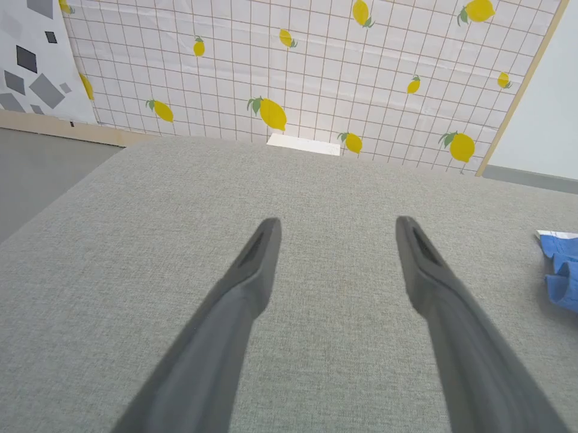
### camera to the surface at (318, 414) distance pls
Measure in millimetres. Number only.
173

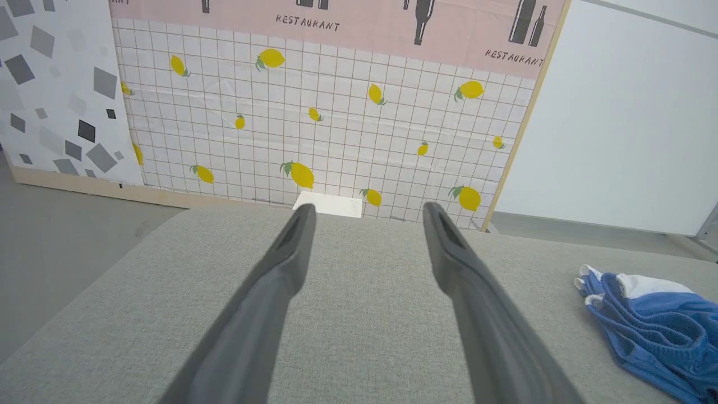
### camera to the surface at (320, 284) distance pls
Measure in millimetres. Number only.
313

